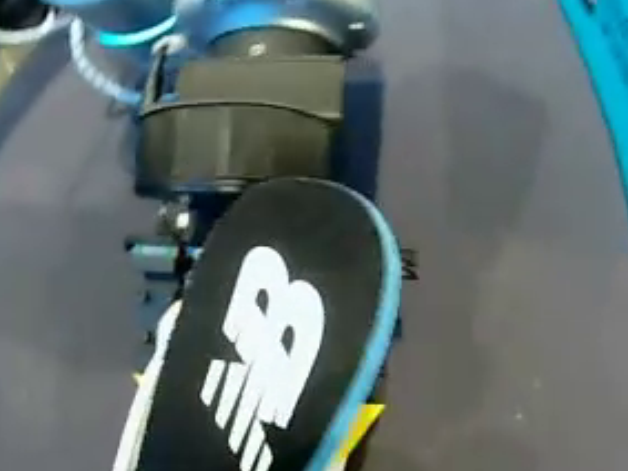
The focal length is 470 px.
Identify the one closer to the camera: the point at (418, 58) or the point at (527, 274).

the point at (527, 274)

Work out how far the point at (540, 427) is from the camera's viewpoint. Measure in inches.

~8.8 inches

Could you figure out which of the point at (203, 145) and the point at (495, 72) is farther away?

the point at (495, 72)

